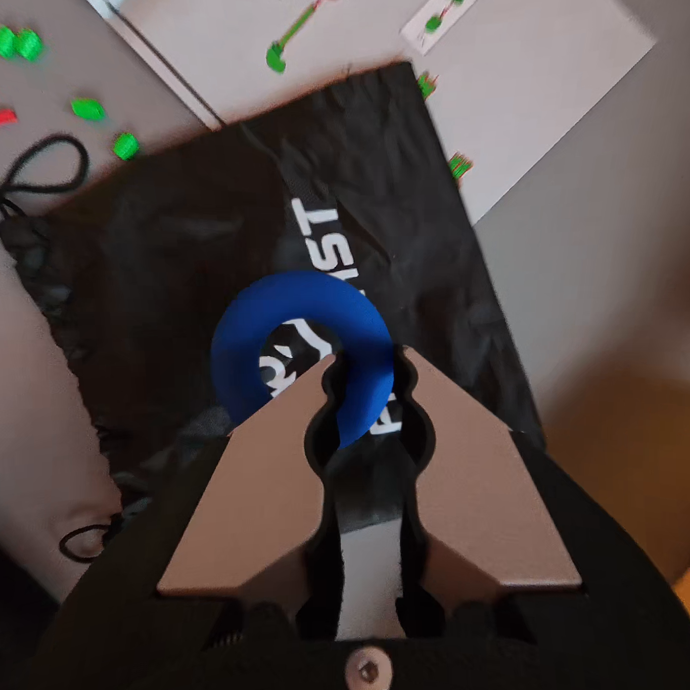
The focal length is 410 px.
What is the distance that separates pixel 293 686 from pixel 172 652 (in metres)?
0.02

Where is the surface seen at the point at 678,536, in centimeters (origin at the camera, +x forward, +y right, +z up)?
(18.9, 17.5, -10.0)

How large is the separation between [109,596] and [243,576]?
0.79 inches

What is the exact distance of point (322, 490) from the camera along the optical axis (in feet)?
0.26

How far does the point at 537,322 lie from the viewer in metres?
0.20

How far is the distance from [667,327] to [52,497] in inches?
13.04

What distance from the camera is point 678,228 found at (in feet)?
0.64

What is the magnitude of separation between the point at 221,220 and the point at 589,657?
0.681 feet

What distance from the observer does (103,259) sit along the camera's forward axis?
0.20 m

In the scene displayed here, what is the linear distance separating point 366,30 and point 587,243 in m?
0.15

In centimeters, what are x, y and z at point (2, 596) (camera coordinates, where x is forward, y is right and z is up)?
(20.9, -17.3, -13.0)

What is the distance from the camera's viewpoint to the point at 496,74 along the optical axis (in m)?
0.21

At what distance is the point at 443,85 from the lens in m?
0.21

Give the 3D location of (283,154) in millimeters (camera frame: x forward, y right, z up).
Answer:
(204, -27, 86)

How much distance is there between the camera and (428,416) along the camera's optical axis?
0.10 meters

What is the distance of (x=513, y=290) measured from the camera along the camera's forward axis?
202mm

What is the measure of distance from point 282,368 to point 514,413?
116 mm

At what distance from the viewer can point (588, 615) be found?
0.174 ft
